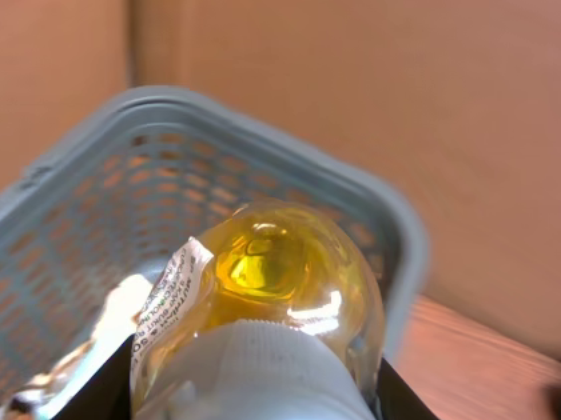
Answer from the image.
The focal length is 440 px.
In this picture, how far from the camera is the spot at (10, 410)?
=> 0.393 meters
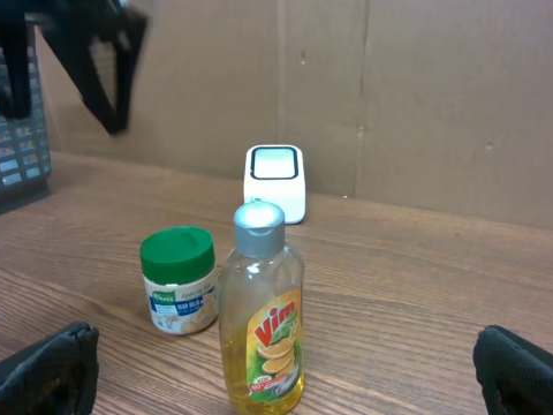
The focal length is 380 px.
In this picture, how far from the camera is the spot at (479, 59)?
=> 0.487 meters
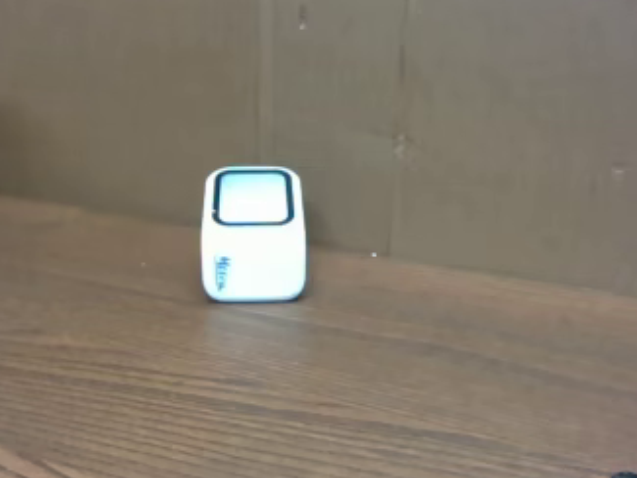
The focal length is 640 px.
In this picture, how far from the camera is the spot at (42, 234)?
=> 0.698 meters
